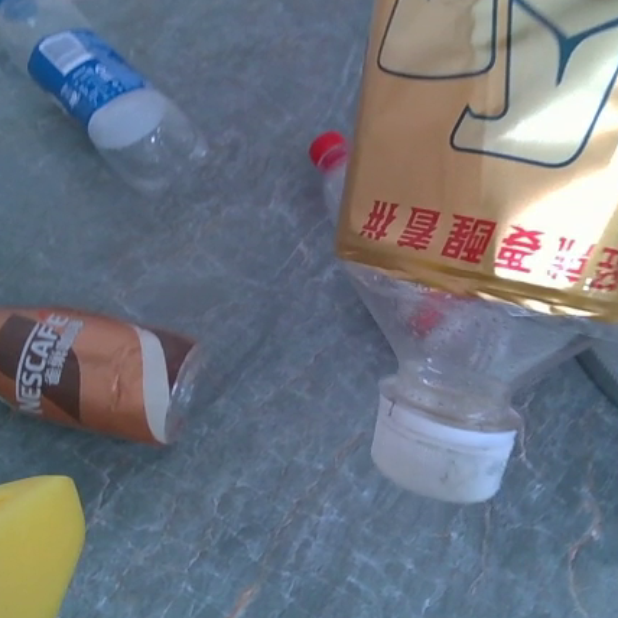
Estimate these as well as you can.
If the brown bottle @ (75, 368) is ranked as less distant from the camera than the label @ (75, 65), is that ranking correct or wrong?
=> Correct.
Of the gripper's left or right sides in the wrist camera view, which one has the brown bottle @ (75, 368)?
=> Left.
Say someone nudges the brown bottle @ (75, 368) straight toward the middle of the picture. Would it slide left or right?
=> Right.
